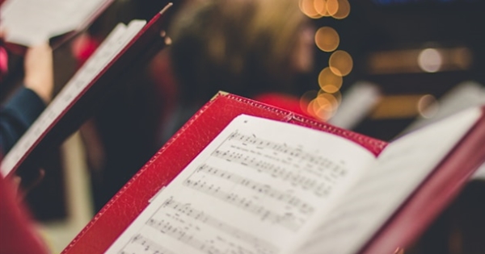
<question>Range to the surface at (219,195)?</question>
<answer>about 108.6 cm</answer>
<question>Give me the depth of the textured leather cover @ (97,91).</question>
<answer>about 128.9 cm</answer>
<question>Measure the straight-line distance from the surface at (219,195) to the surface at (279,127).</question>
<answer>about 10.2 cm</answer>
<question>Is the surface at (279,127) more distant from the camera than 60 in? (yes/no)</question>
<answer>no</answer>
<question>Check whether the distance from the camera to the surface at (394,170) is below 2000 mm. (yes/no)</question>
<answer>yes</answer>
